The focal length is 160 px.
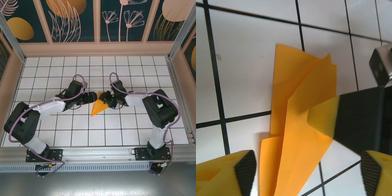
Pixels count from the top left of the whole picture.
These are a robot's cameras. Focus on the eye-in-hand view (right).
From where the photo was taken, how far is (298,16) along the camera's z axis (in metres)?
0.198

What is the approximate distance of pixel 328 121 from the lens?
0.473 ft

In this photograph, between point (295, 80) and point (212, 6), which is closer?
point (212, 6)

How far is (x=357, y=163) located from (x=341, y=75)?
134 millimetres

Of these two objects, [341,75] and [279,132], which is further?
[341,75]

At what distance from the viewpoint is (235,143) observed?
0.483 feet

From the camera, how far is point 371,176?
0.252ft

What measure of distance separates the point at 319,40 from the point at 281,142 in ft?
0.457

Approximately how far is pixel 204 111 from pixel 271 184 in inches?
3.71

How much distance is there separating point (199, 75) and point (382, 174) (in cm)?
14.4

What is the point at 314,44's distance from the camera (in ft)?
0.685

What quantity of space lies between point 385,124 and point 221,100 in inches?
5.48

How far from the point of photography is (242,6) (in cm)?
16.1

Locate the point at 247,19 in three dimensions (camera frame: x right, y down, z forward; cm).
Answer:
(-4.6, -7.8, 16.3)

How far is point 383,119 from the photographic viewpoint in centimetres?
12.6

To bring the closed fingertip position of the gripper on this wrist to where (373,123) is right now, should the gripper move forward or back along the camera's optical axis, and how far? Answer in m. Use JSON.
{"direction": "forward", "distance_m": 0.025}

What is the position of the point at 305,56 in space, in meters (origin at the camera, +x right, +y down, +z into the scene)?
(0.015, -0.051, 0.199)

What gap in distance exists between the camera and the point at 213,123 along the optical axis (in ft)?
0.458

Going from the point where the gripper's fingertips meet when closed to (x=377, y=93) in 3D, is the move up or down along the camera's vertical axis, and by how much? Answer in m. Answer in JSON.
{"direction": "up", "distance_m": 0.038}

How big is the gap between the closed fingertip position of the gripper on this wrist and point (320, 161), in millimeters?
117

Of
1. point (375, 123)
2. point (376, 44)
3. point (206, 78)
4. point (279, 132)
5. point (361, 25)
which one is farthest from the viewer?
point (376, 44)

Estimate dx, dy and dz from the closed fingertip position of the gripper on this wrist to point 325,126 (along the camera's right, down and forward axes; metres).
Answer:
(0.020, -0.009, 0.053)

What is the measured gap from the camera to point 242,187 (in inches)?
3.12

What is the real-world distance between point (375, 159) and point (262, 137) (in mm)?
112

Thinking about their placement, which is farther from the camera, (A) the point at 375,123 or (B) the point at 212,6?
(B) the point at 212,6

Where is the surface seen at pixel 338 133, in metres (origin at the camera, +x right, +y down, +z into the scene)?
(0.038, 0.031, 0.136)

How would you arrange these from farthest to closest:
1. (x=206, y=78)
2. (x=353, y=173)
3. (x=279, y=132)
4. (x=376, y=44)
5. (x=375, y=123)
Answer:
(x=376, y=44) > (x=353, y=173) > (x=279, y=132) > (x=206, y=78) > (x=375, y=123)
